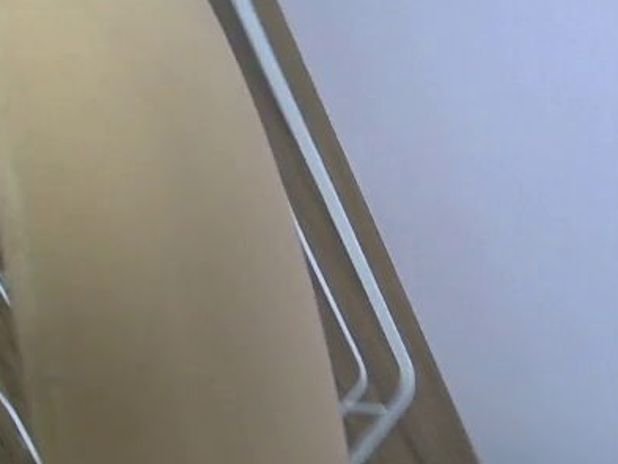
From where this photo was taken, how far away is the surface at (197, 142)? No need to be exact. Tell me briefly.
Looks like 67 mm.
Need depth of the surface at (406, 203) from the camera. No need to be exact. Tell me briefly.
Its depth is about 596 mm.
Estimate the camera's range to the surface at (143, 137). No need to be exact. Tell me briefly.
Maybe 62 mm.
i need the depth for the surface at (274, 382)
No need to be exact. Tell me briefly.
Depth: 64 mm.
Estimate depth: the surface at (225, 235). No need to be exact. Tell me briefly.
65 mm from the camera.
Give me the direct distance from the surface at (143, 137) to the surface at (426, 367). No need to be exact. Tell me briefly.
Around 610 mm.
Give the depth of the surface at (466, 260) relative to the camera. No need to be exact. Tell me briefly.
Close to 584 mm.
